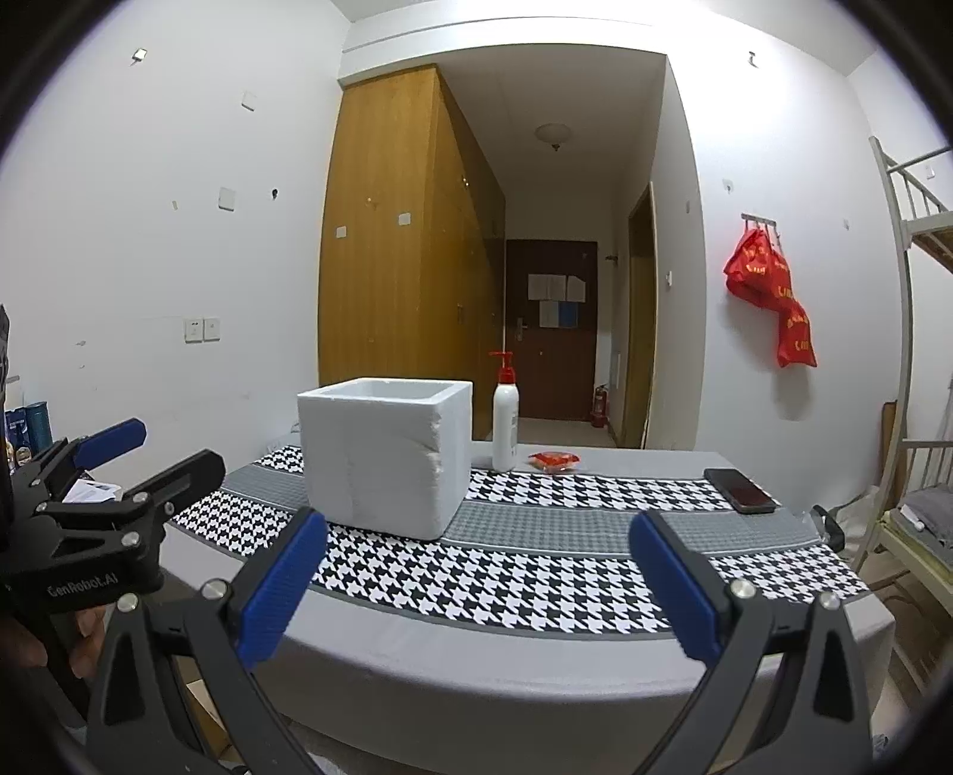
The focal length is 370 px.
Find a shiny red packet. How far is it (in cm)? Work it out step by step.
Pixel: (554, 461)
Edge pixels: (529, 462), (578, 462)
Apparent size = 578 - 529 = 49 px
True size ~ 8.7 cm
Distance = focal length * true size / apparent size = 370 * 8.7 / 49 = 65.7 cm
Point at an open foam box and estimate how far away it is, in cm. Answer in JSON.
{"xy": [382, 459], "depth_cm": 38.3}
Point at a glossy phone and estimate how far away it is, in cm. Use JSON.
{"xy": [740, 490], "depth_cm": 45.9}
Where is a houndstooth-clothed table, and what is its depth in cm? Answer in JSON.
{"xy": [477, 573], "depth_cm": 34.0}
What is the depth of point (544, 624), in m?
0.263
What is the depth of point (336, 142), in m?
1.553
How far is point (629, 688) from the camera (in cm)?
18.4
